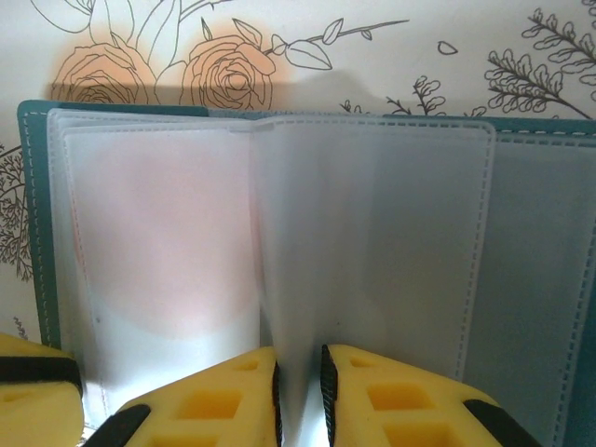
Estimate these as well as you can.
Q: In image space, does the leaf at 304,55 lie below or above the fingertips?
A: The leaf at 304,55 appears above the fingertips in the image.
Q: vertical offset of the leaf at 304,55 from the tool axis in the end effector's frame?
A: It's 0.071 m up in the gripper's frame.
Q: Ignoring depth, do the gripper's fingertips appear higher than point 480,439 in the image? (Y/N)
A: Y.
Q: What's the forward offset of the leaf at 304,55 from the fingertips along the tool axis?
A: Around 0.025 m forward.
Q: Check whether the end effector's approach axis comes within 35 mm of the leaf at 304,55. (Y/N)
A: N
